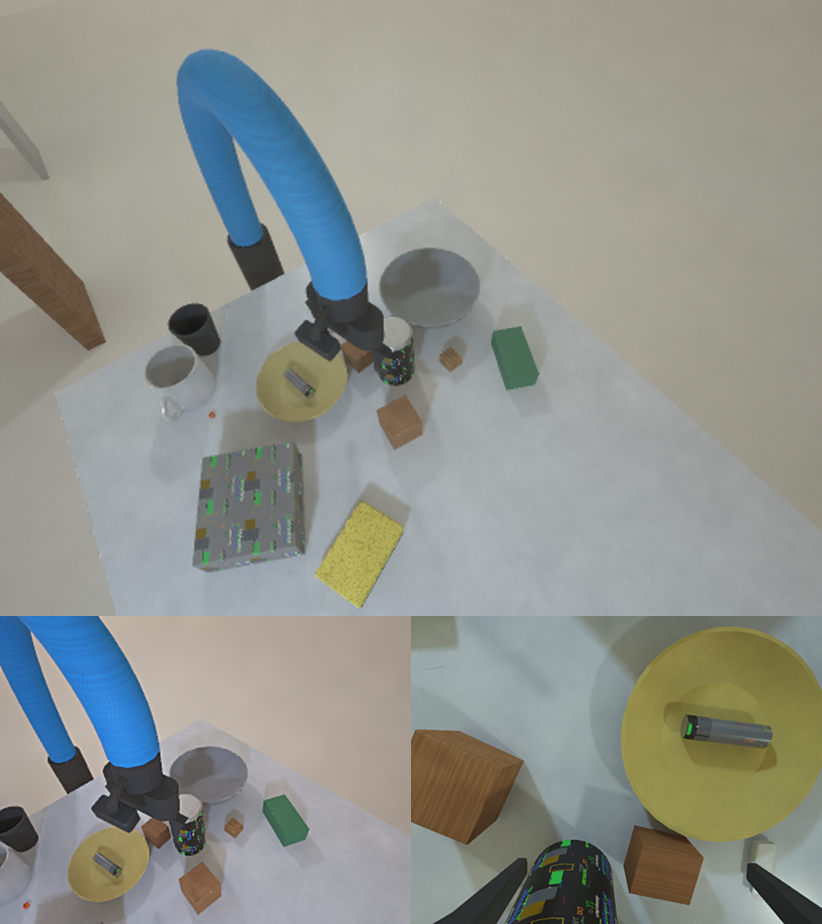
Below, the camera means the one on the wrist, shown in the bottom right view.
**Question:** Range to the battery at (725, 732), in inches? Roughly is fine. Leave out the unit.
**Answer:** 8

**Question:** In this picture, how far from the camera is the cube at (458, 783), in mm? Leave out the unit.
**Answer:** 162

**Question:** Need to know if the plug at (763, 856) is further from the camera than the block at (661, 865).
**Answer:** yes

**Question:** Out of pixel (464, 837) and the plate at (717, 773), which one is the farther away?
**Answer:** plate at (717, 773)

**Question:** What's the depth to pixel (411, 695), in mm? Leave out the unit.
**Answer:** 203

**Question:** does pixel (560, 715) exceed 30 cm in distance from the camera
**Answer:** no

